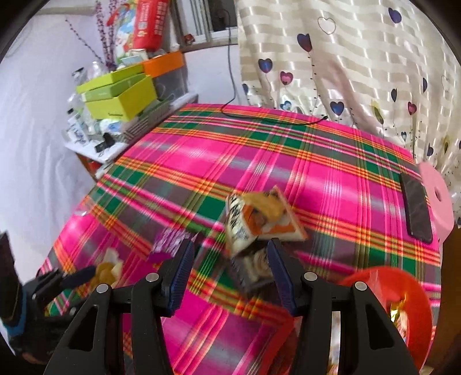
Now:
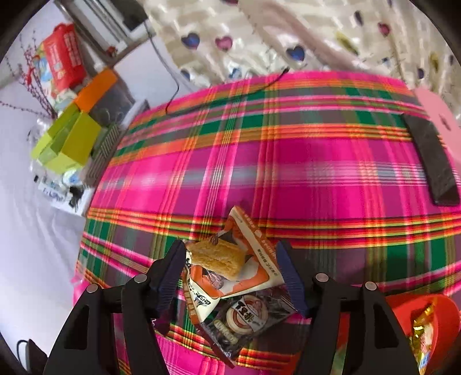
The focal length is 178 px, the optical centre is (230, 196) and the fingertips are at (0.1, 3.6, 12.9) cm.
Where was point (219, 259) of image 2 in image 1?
[267, 205]
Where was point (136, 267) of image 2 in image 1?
[164, 212]
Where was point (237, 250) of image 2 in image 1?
[279, 205]
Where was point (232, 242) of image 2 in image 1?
[277, 199]
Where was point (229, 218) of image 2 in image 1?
[272, 189]
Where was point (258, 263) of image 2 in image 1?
[290, 218]
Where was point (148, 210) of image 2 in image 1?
[192, 173]
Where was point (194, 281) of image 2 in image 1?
[243, 216]
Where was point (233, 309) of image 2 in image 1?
[260, 252]
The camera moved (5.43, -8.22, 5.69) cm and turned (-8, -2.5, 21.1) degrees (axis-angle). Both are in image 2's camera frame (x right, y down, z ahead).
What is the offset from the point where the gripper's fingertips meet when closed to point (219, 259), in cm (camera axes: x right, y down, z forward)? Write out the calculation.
In image 1: (267, 205)
Lens distortion: small
Without the rotation = (267, 205) rotated by (8, 2.5, -21.1) degrees = (272, 165)
Disparity in y = 165 - 259 = -94 px
Pixels from centre = 165 - 196 = -31 px
Depth = (focal length × move down - pixels from centre × move ahead) / disparity = (178 × (-8.22) - (-31) × 5.69) / (-94) = (-1463.16 - (-176.39)) / (-94) = -1286.77 / (-94) = 13.7 cm
Right of the camera ≈ -0.8 cm
Down from the camera ≈ 5.1 cm
Offset = (right, down, depth) - fingertips = (-0.8, 5.1, 13.7) - (0.1, 3.6, 12.9) = (-0.9, 1.5, 0.8) cm
Between the fingers? maybe
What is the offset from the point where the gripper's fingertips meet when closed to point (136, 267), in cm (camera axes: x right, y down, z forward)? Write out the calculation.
In image 1: (164, 212)
Lens distortion: too large to triangulate
Depth by eye ≈ 22.1 cm
Right of the camera ≈ -13.9 cm
Down from the camera ≈ 10.5 cm
Offset = (right, down, depth) - fingertips = (-13.9, 10.5, 22.1) - (0.1, 3.6, 12.9) = (-14.0, 6.9, 9.2) cm
Between the fingers? no
